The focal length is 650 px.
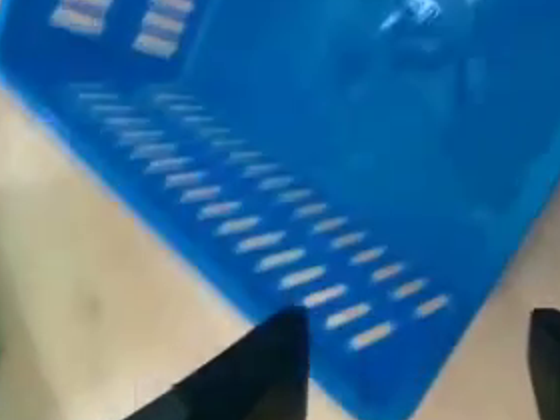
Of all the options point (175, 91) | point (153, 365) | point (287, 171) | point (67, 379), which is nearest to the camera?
point (287, 171)

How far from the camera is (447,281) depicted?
0.157m

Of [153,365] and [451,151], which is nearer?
[451,151]

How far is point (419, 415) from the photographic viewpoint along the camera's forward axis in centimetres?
16.6

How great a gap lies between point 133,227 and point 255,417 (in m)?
0.174

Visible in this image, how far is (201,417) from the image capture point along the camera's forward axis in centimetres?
7.0

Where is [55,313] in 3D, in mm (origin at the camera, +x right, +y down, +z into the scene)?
(-89, 41, 270)

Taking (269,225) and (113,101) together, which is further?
(113,101)

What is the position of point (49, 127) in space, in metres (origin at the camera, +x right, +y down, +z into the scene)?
(-0.056, -0.020, 0.169)

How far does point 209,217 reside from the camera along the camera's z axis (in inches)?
5.89

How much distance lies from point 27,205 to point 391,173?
0.173 meters

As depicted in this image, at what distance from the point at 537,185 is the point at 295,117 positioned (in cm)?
10.4

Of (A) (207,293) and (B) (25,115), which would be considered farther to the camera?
(B) (25,115)

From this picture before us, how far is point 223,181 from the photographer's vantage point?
0.552 ft

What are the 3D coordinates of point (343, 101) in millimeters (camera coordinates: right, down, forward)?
(18, -30, 178)

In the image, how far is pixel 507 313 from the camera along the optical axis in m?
0.150

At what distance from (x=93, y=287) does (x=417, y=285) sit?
0.475 ft

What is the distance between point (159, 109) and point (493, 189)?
0.099m

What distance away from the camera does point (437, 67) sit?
0.525 ft

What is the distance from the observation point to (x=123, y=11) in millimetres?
198

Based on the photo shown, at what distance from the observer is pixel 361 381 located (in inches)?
4.47

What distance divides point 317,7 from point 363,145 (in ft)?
0.138

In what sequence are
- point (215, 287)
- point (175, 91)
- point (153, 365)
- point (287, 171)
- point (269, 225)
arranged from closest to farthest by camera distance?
1. point (215, 287)
2. point (269, 225)
3. point (287, 171)
4. point (175, 91)
5. point (153, 365)
